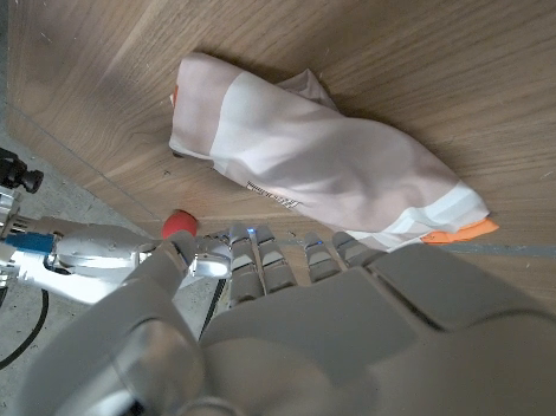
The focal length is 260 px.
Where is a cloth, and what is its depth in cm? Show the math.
Pixel: (341, 167)
Opposite edges: (177, 81), (474, 223)
Span in pixels = √((474 - 177)² + (223 - 81)²) = 329 px
Real span ≈ 29.8 cm
Distance = focal length · real span / span in pixels = 260 · 29.8 / 329 = 23.6 cm
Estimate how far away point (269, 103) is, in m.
0.231
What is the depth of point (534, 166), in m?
0.202
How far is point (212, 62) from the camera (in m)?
0.232
